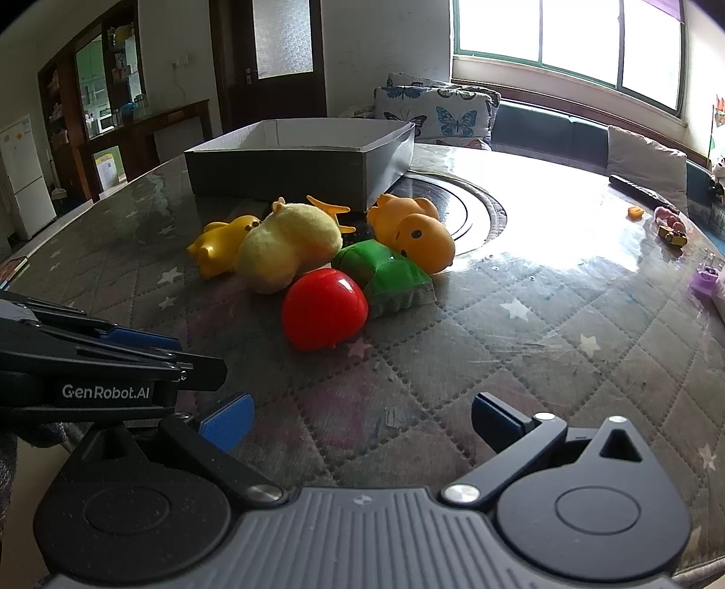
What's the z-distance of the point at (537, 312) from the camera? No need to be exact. approximately 224 millimeters
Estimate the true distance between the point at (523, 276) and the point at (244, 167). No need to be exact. approximately 335 millimeters
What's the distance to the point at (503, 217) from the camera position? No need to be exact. approximately 348 millimeters
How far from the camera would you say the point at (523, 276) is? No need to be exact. approximately 259 millimeters
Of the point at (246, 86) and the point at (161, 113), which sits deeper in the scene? the point at (246, 86)
